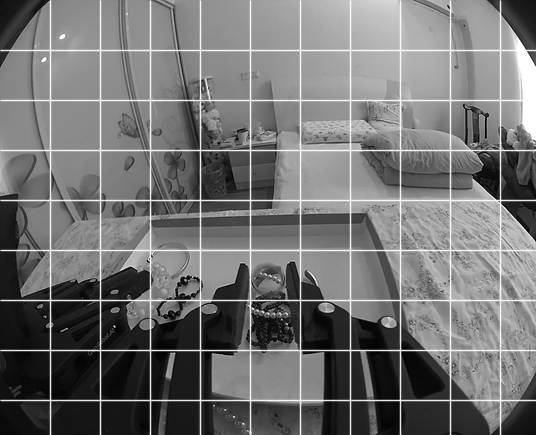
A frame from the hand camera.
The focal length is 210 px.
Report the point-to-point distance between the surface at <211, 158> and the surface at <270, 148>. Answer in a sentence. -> The distance from the surface at <211, 158> to the surface at <270, 148> is 63.4 cm.
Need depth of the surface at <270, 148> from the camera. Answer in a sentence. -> The depth of the surface at <270, 148> is 176.7 cm.
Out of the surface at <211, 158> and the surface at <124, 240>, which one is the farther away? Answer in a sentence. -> Of the surface at <211, 158> and the surface at <124, 240>, the one farther from the camera is the surface at <211, 158>.
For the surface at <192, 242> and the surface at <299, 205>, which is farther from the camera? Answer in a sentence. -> Given the surface at <192, 242> and the surface at <299, 205>, the farther one from the lens is the surface at <299, 205>.
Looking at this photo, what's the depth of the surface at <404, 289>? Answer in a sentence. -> The camera is separated from the surface at <404, 289> by 17.4 cm.
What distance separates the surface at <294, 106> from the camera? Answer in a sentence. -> In this image, the depth of the surface at <294, 106> is roughly 177.4 cm.
